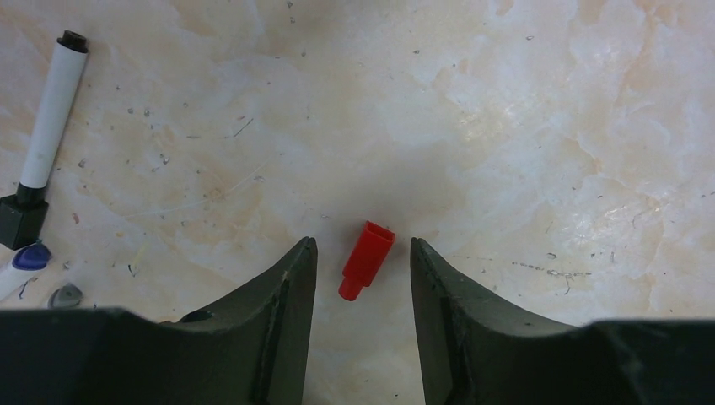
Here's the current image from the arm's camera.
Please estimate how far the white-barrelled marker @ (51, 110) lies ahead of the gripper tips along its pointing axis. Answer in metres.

approx. 0.046 m

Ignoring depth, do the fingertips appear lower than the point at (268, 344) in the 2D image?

nope

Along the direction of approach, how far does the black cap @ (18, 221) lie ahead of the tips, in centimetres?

approx. 1.7 cm

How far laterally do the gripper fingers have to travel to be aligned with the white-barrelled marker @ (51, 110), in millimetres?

132 mm to the left

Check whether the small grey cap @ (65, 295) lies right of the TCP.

nope

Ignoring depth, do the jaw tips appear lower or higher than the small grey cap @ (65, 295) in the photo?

higher

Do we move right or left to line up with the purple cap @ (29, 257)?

left

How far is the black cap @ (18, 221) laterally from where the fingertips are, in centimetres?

15.6 cm to the left

